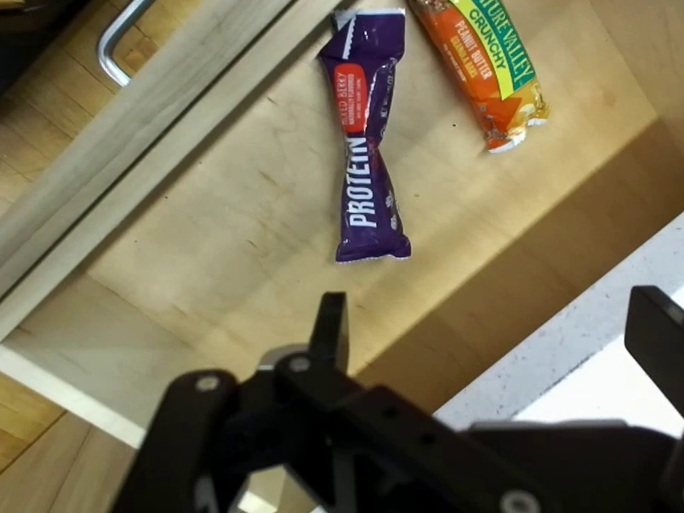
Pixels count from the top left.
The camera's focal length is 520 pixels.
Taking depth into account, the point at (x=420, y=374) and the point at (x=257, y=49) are 27 cm apart.
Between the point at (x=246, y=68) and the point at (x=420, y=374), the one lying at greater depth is the point at (x=420, y=374).
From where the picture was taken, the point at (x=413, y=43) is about 30 cm away.
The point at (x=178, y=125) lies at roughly 22 cm from the camera.
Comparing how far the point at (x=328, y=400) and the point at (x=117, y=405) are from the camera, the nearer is the point at (x=328, y=400).
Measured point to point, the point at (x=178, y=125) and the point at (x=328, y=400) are 16 cm apart.
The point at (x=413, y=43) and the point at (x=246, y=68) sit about 13 cm from each other.
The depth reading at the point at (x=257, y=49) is 21 cm.
